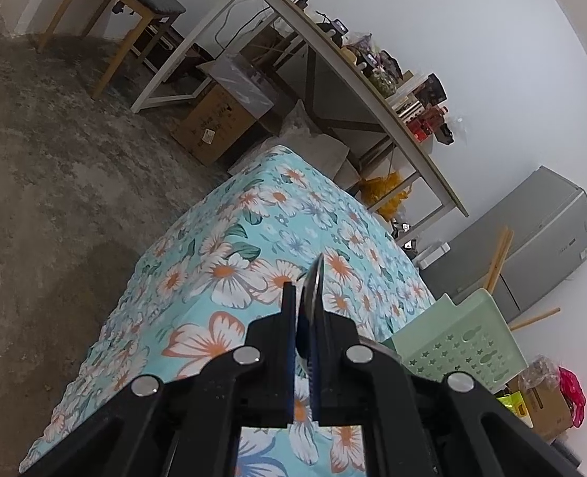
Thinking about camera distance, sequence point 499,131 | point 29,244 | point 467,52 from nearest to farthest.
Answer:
point 29,244
point 467,52
point 499,131

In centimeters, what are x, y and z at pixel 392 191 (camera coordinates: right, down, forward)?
(51.7, -24.0, 162.4)

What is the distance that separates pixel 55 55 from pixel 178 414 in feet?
4.644

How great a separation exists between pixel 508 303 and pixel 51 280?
2.569 metres

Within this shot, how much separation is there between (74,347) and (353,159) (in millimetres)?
1787

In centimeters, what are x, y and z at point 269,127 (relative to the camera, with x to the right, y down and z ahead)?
(-10.2, -46.3, 129.7)

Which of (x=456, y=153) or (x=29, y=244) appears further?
(x=456, y=153)

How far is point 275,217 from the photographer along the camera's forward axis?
373 mm

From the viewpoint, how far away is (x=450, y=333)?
307 mm

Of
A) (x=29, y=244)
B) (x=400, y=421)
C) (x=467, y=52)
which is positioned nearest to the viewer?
(x=400, y=421)

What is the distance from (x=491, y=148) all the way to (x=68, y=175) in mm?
2639

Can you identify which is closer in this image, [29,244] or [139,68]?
[29,244]

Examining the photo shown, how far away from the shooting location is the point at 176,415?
0.073 meters

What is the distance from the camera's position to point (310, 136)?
1.504 meters

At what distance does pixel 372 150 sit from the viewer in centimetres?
200.6

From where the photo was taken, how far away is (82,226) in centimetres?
68.3

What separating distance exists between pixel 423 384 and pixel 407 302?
0.483 m

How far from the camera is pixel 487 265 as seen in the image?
6.379 feet

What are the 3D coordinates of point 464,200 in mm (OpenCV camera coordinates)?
(1383, -290, 2336)

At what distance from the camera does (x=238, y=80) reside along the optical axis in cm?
113.7

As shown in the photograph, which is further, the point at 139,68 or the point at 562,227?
the point at 562,227

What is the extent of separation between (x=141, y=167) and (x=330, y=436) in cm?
104.0

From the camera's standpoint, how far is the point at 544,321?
1830 mm
